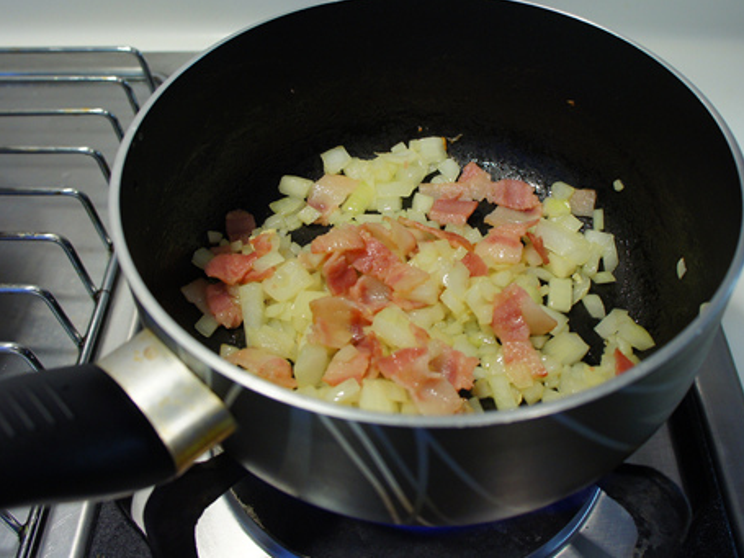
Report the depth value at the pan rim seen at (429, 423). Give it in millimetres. Approx. 235mm.
